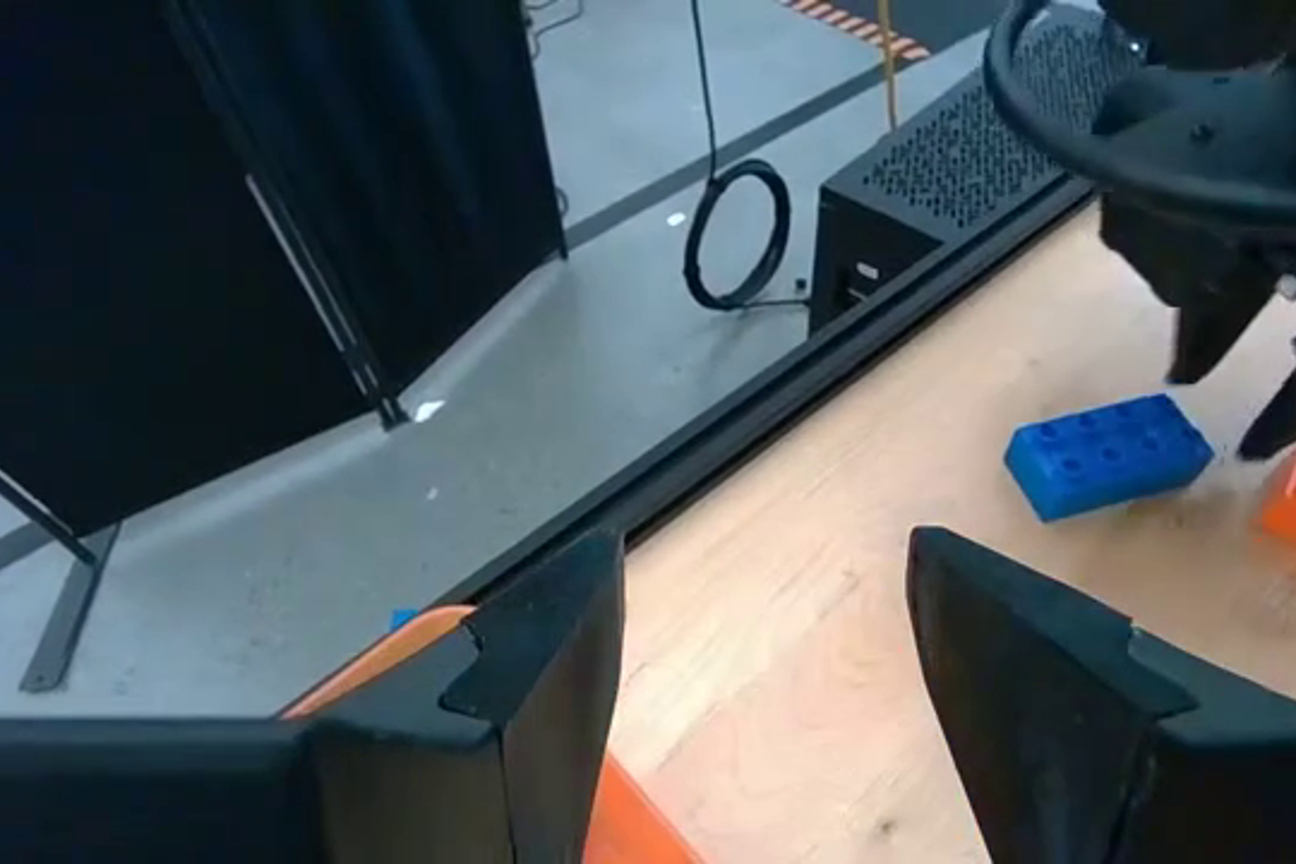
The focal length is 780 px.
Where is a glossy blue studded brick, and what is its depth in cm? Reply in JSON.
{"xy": [1114, 454], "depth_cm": 28.0}
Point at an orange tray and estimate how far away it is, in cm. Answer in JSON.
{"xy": [630, 826], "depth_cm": 18.9}
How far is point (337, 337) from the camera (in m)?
1.25
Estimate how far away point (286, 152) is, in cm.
103.9
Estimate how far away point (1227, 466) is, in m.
0.30
